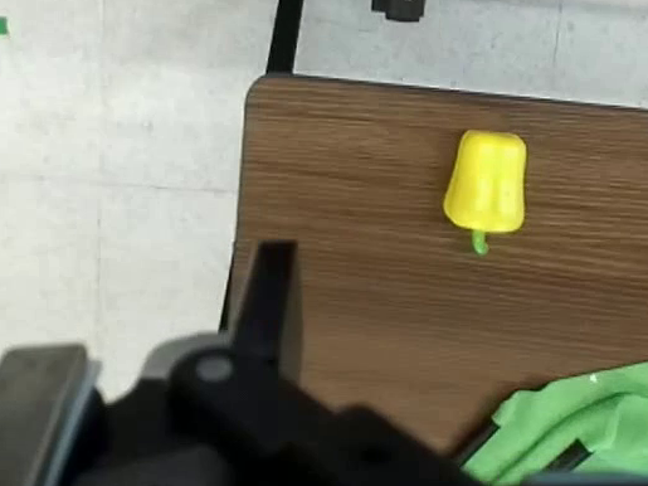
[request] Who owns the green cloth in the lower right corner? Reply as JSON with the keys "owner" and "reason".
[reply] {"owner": null, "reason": "The photo doesn't show who owns the cloth."}
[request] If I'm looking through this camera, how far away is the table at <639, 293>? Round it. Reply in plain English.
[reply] From the viewpoint of this photo, the table at <639, 293> is 59 centimeters away.
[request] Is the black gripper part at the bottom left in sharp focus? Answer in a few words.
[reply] No, it's blurry.
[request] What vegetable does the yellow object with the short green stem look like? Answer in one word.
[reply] Pepper
